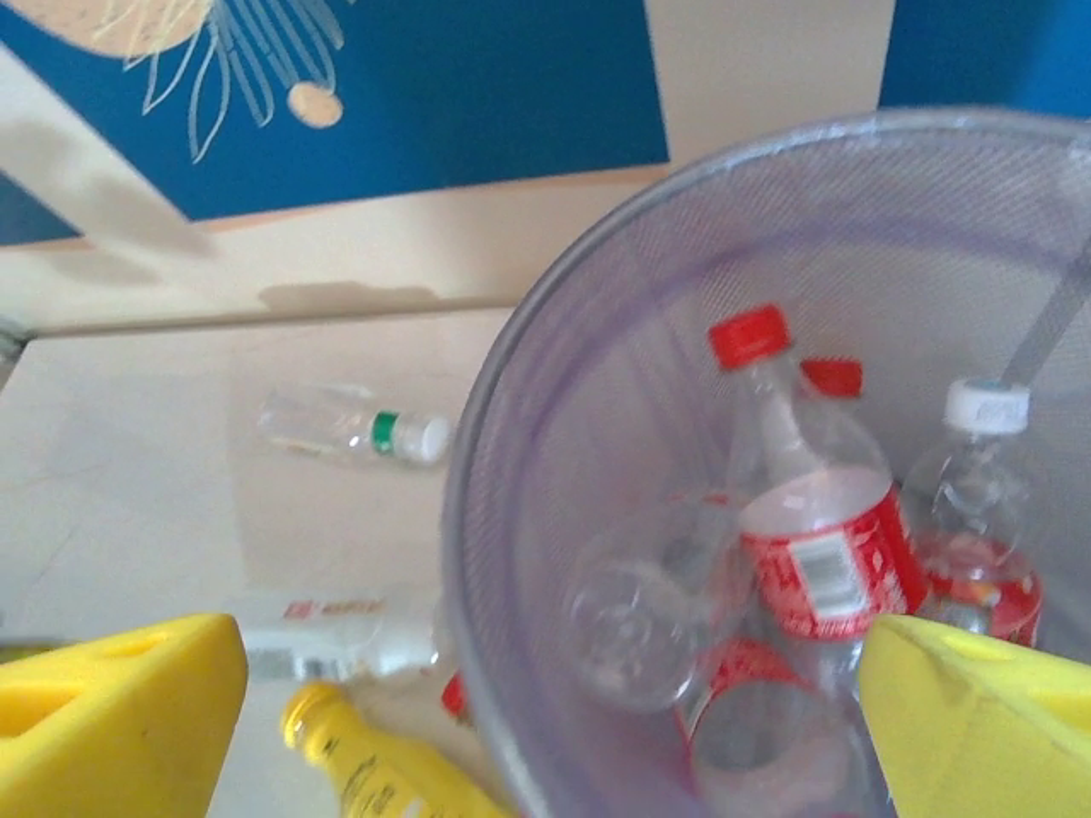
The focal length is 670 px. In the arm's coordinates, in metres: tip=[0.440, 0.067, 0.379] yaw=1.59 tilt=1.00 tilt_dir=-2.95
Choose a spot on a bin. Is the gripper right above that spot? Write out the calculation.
Bin: pixel (495, 392)
Where the gripper would land: (681, 732)
Offset right in the picture ≈ -0.042 m
Offset up in the picture ≈ 0.097 m
Picture right, in the arm's axes = (cos(yaw), sin(yaw)) = (cos(1.59), sin(1.59)) = (-0.019, 1.000)
Picture up, in the arm's axes = (-sin(yaw), cos(yaw)) = (-1.000, -0.019)
Move = offset right * picture right + offset up * picture up = -0.042 * (-0.019, 1.000) + 0.097 * (-1.000, -0.019) = (-0.096, -0.044) m
Goal = tip + move = (0.440, 0.067) + (-0.096, -0.044) = (0.344, 0.023) m
Distance to move = sqrt((-0.096)^2 + (-0.044)^2) = 0.106 m
Lined up (within 0.02 m)? 0.106 >= 0.02, so no
